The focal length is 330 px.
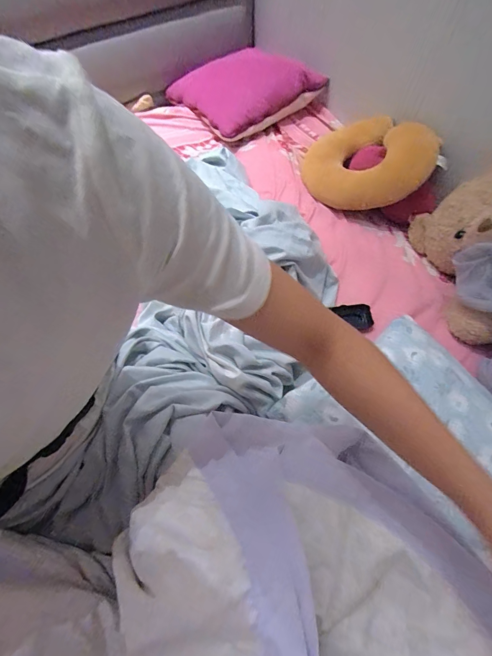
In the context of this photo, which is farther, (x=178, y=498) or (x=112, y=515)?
(x=112, y=515)

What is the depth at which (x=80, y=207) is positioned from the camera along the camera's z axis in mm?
176

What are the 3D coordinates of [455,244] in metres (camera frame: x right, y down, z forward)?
(0.430, -0.172, 0.683)

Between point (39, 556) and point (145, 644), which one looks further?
point (39, 556)

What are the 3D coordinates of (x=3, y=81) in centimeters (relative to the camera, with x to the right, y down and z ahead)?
(-10.8, -11.0, 14.9)

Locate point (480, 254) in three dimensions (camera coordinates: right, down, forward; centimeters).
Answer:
(42.6, -13.4, 60.5)

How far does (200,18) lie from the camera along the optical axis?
925 mm

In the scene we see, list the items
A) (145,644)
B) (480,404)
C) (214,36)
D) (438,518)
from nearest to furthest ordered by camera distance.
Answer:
(145,644)
(438,518)
(480,404)
(214,36)

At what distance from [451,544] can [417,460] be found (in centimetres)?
18.5

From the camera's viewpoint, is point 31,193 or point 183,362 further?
point 183,362

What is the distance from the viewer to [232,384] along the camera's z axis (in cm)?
48.3

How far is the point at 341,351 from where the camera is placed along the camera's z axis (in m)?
0.312

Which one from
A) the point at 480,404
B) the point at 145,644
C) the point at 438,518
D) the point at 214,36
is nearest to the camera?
the point at 145,644

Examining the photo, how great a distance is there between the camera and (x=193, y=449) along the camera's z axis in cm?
42.0

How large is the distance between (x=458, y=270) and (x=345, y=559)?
53.8 cm

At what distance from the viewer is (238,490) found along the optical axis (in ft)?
1.250

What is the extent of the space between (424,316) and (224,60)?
3.054ft

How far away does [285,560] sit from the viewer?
0.340 m

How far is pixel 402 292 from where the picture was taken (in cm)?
73.9

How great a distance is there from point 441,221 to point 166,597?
78.7 centimetres

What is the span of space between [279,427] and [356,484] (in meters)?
0.118

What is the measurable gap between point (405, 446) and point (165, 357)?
34.5 cm

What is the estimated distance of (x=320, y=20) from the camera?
0.941 meters
